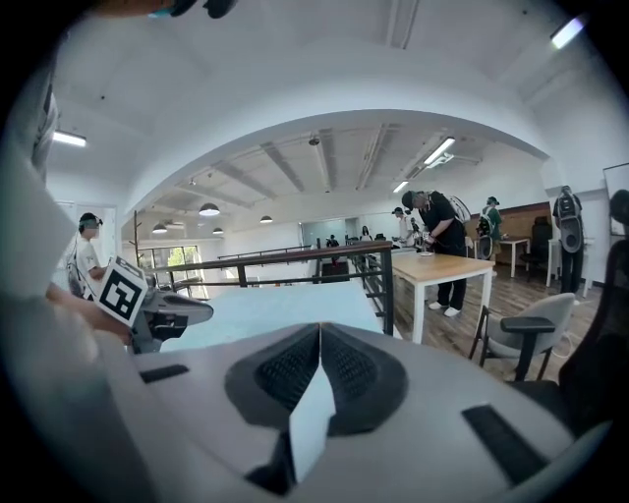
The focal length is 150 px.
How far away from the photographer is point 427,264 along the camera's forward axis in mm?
1220

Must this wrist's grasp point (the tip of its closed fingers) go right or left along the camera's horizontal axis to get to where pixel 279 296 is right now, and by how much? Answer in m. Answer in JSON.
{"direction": "left", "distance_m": 0.247}

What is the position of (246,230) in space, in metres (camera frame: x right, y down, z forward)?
(-2.964, -0.835, 5.502)

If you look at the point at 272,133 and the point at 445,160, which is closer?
the point at 272,133

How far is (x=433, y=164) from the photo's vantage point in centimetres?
295.7

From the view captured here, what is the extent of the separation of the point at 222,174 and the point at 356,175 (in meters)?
4.452

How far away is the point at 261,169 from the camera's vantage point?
4.224m

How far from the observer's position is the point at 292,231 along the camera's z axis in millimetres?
5352

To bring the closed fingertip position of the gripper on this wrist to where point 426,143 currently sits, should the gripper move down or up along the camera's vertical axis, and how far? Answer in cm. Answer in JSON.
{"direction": "up", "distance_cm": 285.1}

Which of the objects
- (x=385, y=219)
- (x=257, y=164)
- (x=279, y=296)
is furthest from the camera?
(x=385, y=219)

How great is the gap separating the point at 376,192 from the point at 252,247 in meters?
5.182

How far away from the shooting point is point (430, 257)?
1483 mm

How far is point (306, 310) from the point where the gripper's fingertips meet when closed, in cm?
58.3

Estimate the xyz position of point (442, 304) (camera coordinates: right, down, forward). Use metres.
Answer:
(1.661, 0.721, 1.657)

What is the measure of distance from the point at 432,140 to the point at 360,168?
2.464 m

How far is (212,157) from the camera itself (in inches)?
48.46

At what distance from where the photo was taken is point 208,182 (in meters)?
3.897

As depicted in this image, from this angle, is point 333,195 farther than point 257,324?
Yes

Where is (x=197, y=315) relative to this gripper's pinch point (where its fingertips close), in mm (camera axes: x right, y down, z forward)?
(-200, 55, 89)

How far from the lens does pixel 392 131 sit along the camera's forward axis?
8.650 ft

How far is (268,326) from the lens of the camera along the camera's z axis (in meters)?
0.525

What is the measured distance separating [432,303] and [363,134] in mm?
3732

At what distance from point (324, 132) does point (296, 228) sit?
3.309 m

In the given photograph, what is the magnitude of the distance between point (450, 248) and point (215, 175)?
562.1 centimetres

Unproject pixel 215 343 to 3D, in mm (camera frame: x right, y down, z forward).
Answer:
(-364, 317, 404)

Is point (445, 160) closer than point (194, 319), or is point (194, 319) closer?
point (194, 319)

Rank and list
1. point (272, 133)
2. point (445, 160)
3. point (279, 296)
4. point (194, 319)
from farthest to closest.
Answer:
point (445, 160)
point (272, 133)
point (279, 296)
point (194, 319)
